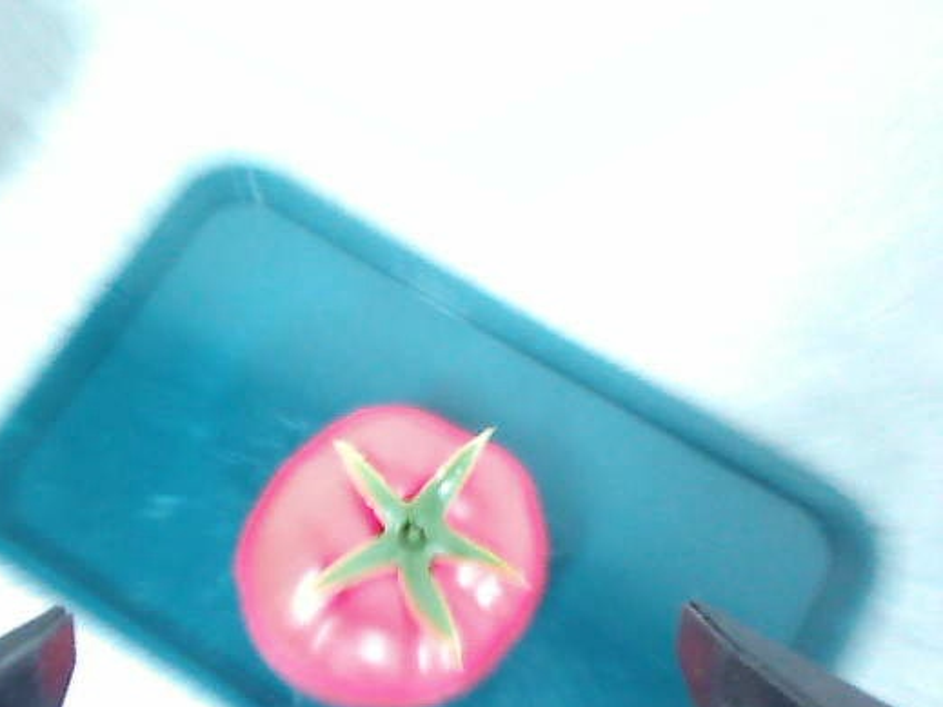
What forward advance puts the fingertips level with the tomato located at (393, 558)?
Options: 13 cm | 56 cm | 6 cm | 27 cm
6 cm
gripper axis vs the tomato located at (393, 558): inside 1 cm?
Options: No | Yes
No
